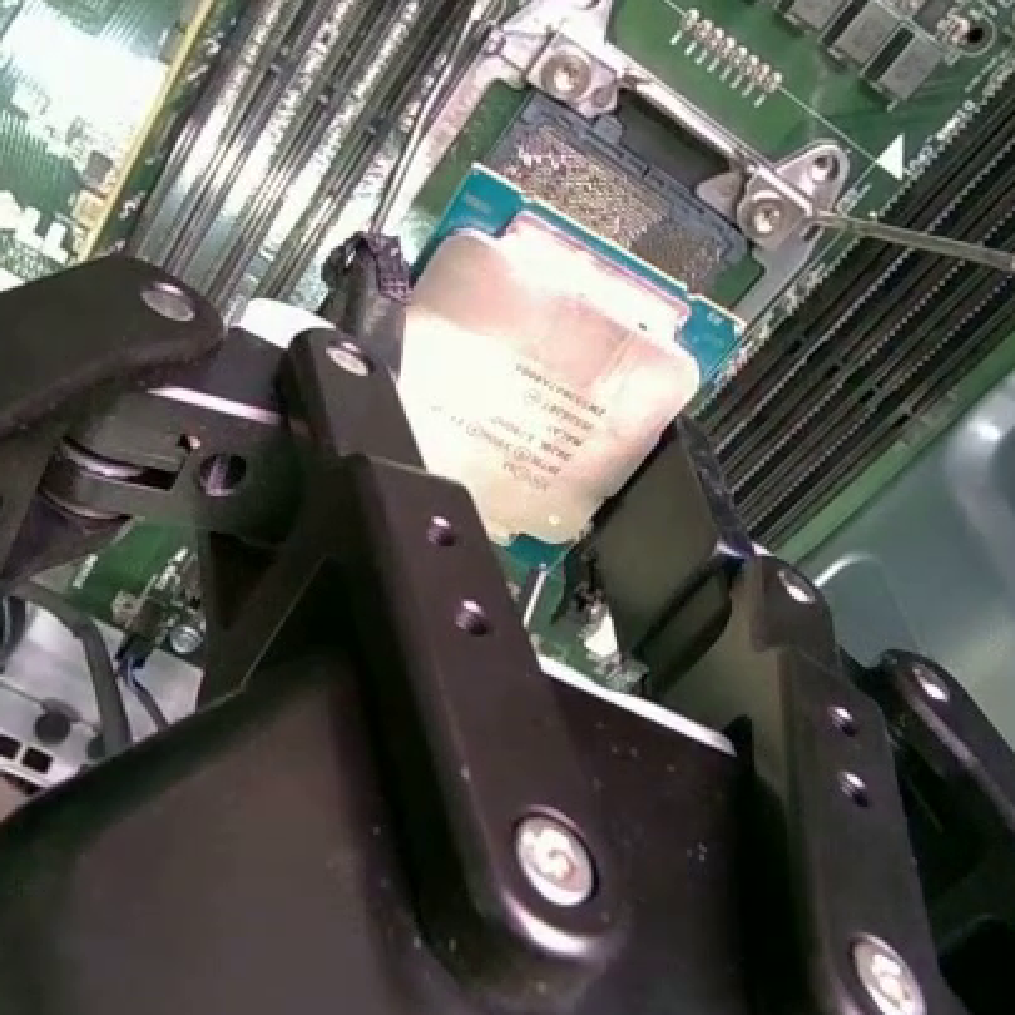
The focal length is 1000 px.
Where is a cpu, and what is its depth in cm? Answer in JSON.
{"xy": [547, 387], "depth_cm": 14.7}
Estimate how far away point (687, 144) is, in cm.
18.7
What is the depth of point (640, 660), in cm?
13.8
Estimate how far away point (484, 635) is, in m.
0.08
